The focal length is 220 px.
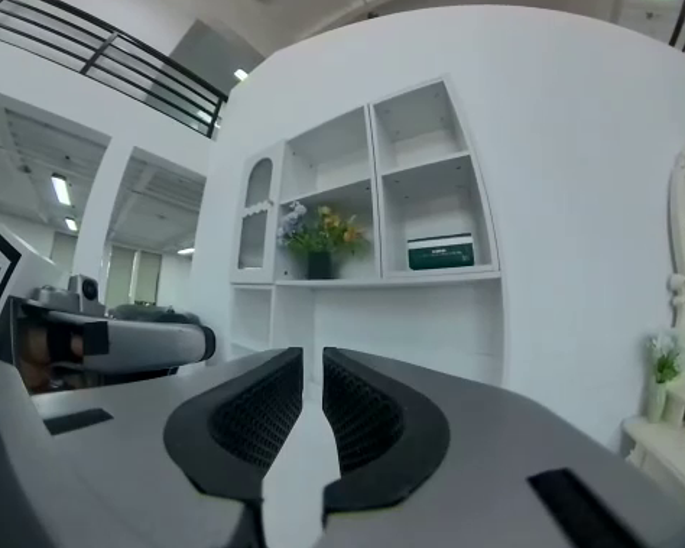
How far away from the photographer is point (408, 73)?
82.9cm

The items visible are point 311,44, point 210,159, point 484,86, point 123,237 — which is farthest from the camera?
point 123,237

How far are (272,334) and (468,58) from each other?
151.4 centimetres

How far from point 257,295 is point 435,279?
0.825 m

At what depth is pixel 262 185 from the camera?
0.889 meters

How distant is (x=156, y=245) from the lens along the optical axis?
4.163 m

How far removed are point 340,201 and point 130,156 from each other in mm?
2149

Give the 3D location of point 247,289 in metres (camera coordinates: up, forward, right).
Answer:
(-0.084, 0.981, -0.444)

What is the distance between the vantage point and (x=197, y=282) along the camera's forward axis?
1591 millimetres

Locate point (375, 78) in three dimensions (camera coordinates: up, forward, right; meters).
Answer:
(1.068, 0.925, 0.210)

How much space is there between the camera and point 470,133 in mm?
485

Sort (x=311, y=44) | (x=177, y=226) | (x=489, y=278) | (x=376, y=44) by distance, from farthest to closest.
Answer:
(x=177, y=226), (x=311, y=44), (x=376, y=44), (x=489, y=278)

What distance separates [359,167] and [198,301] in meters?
1.559

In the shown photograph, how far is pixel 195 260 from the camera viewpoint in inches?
65.41

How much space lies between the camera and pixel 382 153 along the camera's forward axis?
0.649m

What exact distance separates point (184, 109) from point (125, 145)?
1028 mm

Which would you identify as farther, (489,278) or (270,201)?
(270,201)

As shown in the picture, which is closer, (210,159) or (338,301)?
(338,301)

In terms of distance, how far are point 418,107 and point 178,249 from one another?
5.720 m

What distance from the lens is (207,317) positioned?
4.770ft

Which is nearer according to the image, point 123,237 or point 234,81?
point 234,81

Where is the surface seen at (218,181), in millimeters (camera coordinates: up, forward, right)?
(793, 1619, -1085)

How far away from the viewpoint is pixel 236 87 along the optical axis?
195.0 cm
